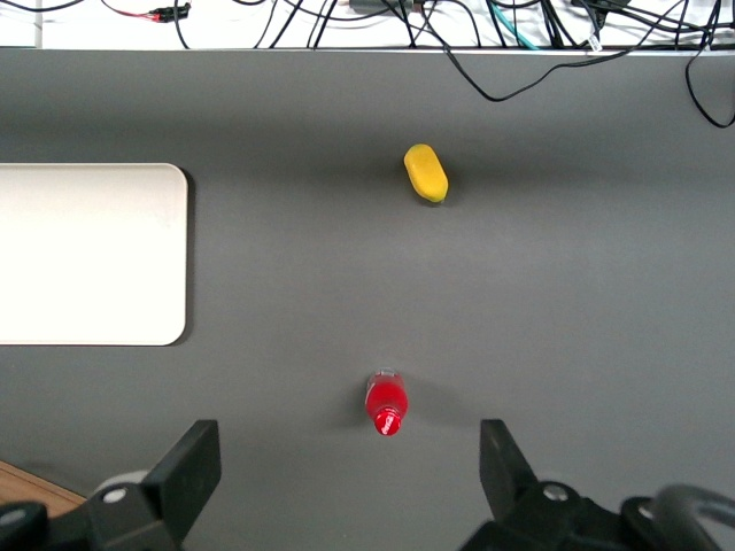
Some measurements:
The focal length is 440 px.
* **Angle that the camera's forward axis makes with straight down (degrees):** 2°
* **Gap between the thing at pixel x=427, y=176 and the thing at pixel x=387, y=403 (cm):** 24.2 cm
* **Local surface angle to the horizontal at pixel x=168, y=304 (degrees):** 0°
